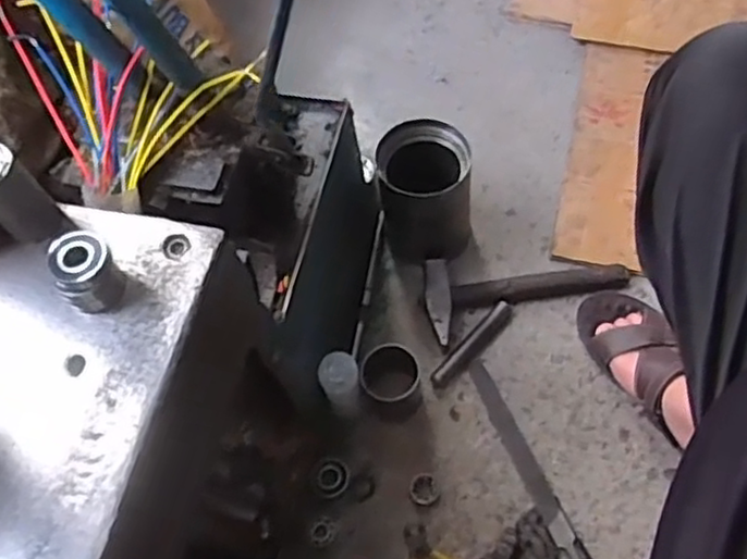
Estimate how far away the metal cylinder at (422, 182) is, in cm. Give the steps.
Edges: (422, 118), (421, 263)
Actual size ≈ 19.3 cm
Apparent size = √((422 - 421)² + (263 - 118)²) = 145 px
Focal length ≈ 740 px
Distance = focal length · actual size / apparent size = 740 · 19.3 / 145 = 98.5 cm
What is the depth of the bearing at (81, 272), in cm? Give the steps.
Edges: (65, 233), (106, 312)
Actual size ≈ 6.0 cm
Apparent size = √((106 - 65)² + (312 - 233)²) = 89 px
Distance = focal length · actual size / apparent size = 740 · 6.0 / 89 = 49.9 cm
